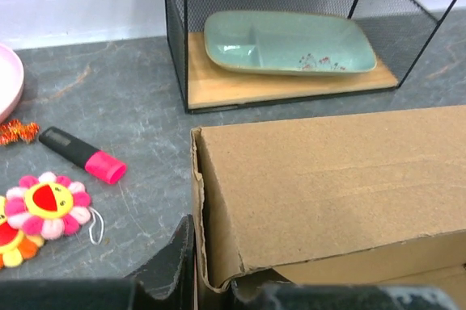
Q1. Is the pixel column number of the pink marker at x=91, y=159 higher than that of the image's centre column?
A1. no

Q2. To tow the pink marker at x=91, y=159 closer to the centre of the photo, which side of it should the rope be tied to, left or right?
A2. right

